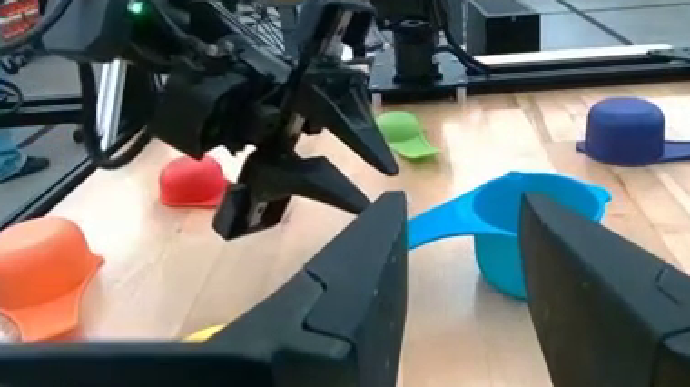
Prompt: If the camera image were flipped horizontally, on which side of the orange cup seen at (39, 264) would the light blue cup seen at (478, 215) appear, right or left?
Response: left

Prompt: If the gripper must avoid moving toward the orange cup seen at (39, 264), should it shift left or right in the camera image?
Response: right

